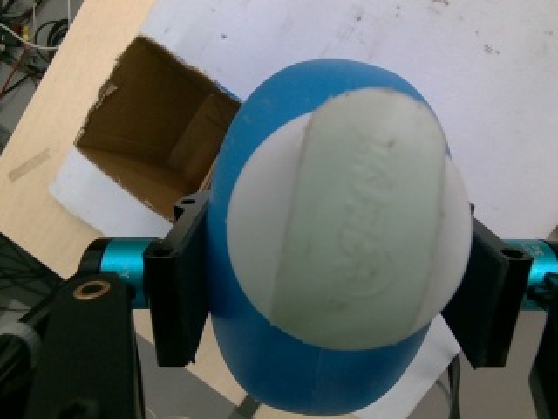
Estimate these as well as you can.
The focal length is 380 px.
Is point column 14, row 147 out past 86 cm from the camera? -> no
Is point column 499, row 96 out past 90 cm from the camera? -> no
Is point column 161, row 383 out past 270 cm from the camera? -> no
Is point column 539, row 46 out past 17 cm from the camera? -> yes
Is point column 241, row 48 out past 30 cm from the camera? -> yes
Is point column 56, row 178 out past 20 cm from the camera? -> yes
